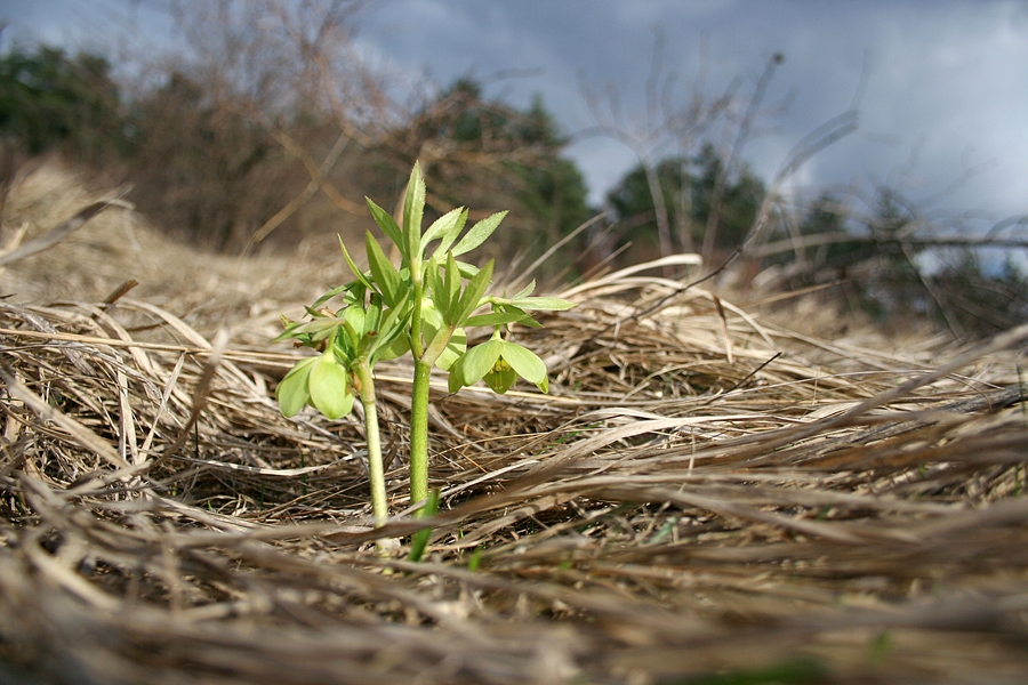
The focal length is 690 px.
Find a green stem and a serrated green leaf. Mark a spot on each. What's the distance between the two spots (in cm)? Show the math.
Green stem: pixel (372, 444), depth ~ 31.3 cm
Serrated green leaf: pixel (414, 214), depth ~ 32.0 cm
Difference across the image ~ 10.7 cm
Depth difference = 32.0 - 31.3 = 0.7 cm
Total distance = sqrt(difference across the image**2 + depth difference**2) = sqrt(10.7**2 + 0.7**2) = 10.7 cm
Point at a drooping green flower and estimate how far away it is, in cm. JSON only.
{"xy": [498, 367], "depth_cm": 34.6}
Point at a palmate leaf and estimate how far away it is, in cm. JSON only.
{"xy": [384, 272], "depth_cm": 31.1}
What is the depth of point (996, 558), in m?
0.216
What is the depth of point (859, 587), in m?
0.228
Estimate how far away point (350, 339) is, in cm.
31.7
